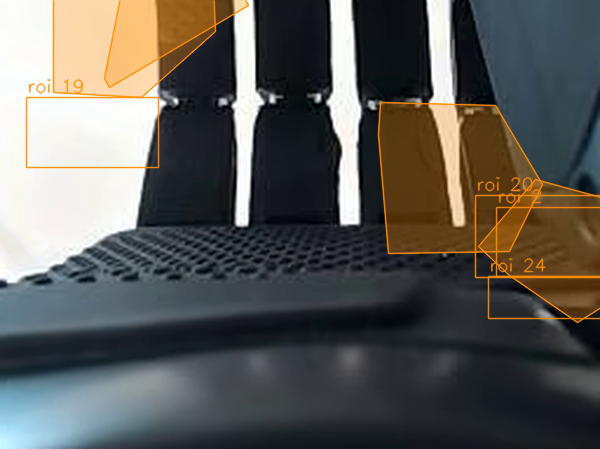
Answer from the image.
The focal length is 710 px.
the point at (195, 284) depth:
3 inches
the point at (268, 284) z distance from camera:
3 inches
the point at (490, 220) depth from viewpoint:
5 inches
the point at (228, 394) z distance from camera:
2 inches
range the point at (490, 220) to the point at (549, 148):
2 inches
